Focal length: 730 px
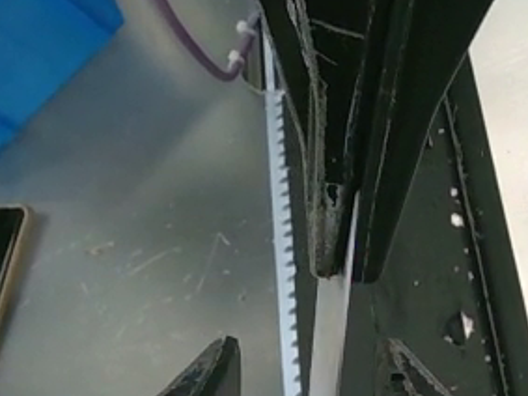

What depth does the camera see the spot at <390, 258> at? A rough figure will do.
43 centimetres.
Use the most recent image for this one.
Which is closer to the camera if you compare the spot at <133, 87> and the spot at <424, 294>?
The spot at <424, 294>.
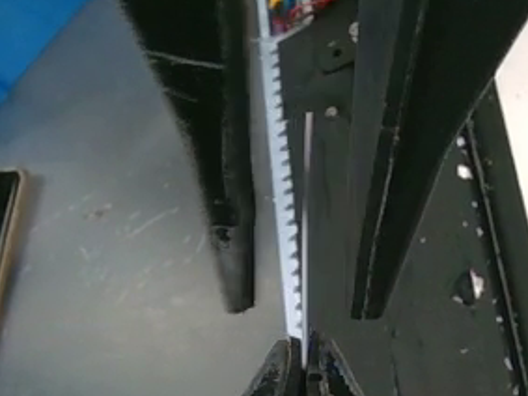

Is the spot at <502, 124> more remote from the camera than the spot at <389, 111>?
Yep.
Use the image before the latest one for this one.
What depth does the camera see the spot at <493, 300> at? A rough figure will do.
38 centimetres.
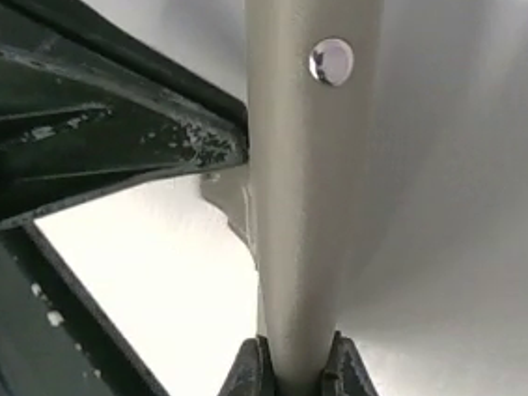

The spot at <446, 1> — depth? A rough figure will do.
17 centimetres.
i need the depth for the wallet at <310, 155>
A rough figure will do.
12 centimetres.
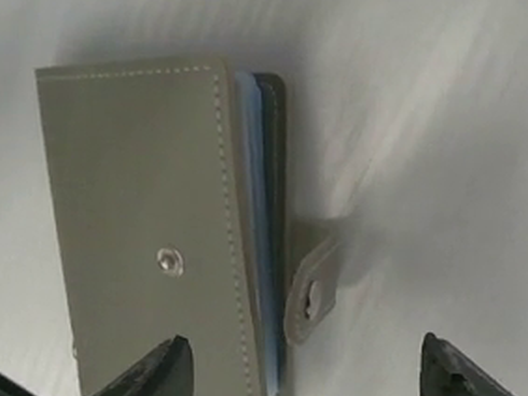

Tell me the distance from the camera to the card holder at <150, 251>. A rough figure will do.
20 centimetres.
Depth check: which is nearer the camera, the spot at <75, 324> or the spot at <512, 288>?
The spot at <512, 288>.
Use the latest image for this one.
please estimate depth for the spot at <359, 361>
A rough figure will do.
21 centimetres.
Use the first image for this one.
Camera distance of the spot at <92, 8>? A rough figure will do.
69 centimetres.
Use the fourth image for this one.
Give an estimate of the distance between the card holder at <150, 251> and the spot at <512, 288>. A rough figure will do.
10 centimetres.
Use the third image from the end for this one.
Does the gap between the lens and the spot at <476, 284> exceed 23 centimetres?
Yep.
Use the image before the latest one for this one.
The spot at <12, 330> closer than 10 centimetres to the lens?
Nope.
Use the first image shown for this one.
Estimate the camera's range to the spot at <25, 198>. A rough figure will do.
69 centimetres.
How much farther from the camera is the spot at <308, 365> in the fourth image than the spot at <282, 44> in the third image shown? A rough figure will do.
11 centimetres.
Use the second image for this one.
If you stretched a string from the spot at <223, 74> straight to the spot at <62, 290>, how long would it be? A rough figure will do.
51 centimetres.
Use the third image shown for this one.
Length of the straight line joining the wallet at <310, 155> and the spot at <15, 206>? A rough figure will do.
12 centimetres.
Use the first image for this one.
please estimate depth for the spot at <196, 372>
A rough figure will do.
12 centimetres.
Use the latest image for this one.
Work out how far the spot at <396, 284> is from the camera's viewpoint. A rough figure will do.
20 centimetres.
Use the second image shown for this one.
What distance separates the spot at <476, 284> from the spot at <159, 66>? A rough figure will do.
31 centimetres.
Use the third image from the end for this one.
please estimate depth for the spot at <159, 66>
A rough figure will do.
9 centimetres.
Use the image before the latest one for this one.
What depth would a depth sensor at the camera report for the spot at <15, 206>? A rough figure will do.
20 centimetres.
